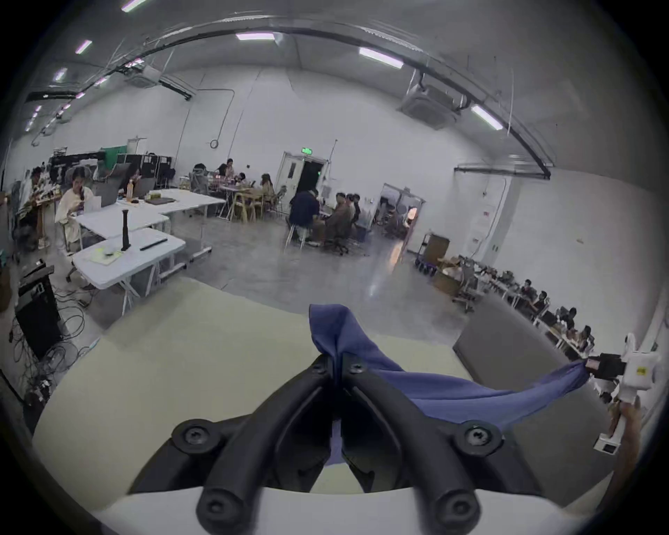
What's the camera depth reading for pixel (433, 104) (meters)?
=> About 2.32m from the camera.
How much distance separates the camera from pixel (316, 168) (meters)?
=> That's 6.02m.
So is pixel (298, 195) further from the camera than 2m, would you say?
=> Yes
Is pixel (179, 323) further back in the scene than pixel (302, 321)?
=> No
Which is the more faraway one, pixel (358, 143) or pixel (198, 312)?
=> Pixel (358, 143) is further.
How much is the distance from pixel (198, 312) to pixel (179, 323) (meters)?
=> My estimate is 0.13m.
